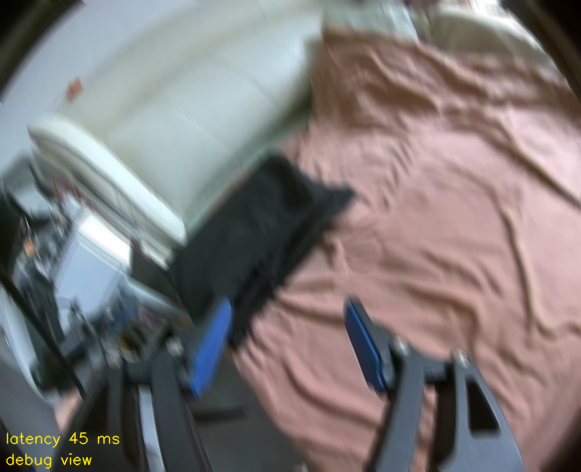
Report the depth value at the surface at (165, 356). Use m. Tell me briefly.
It's roughly 0.071 meters from the lens.
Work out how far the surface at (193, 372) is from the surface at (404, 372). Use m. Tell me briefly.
Straight line: 0.073 meters.
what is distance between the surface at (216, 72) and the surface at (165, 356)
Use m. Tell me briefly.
Approximately 0.720 meters.
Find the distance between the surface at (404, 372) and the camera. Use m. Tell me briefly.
Estimated at 0.062 meters.
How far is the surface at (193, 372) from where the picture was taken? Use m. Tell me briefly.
I'd say 0.068 meters.
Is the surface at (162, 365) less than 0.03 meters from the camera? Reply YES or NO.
NO
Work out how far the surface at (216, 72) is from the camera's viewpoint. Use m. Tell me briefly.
Somewhere near 0.499 meters.
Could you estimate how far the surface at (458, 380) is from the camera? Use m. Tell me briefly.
Roughly 0.053 meters.
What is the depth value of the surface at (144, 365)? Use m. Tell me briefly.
Depth: 0.069 meters.
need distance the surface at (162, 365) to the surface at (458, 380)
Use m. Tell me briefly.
Somewhere around 0.106 meters.
